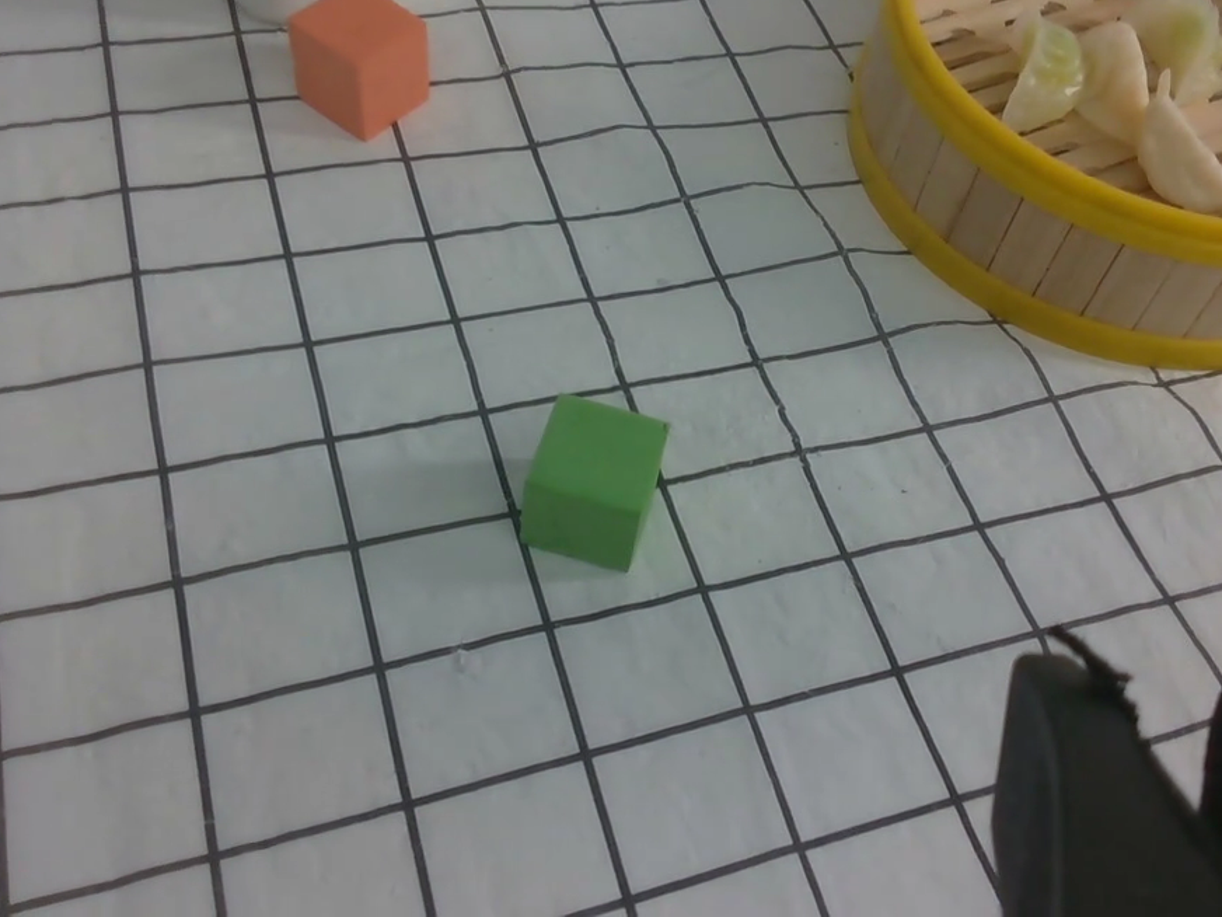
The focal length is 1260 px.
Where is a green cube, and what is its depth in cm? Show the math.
Pixel: (592, 484)
Edge pixels: (570, 556), (613, 408)
Size in the image = √((613 − 570)² + (556 − 408)²) = 154 px
Physical size ≈ 4.5 cm
Distance = focal length × physical size / size in the image = 1260 × 4.5 / 154 = 36.8 cm
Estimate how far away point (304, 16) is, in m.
0.459
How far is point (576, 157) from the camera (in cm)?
48.9
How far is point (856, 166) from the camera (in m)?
0.501
